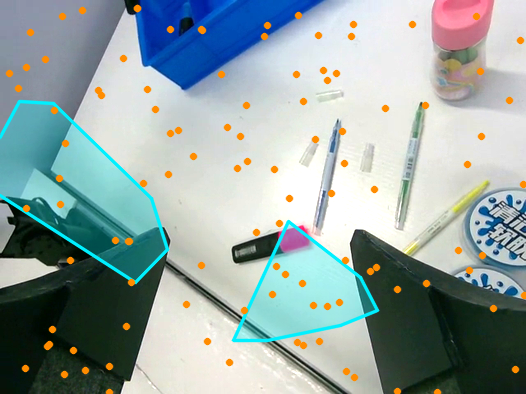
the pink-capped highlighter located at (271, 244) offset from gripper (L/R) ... 7 mm right
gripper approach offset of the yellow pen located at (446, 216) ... 110 mm
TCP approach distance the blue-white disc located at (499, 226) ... 60 mm
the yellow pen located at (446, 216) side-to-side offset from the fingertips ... 182 mm right
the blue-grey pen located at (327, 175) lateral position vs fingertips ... 74 mm right
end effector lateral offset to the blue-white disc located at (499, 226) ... 183 mm right
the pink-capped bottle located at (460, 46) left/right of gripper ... right
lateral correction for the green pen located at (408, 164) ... right
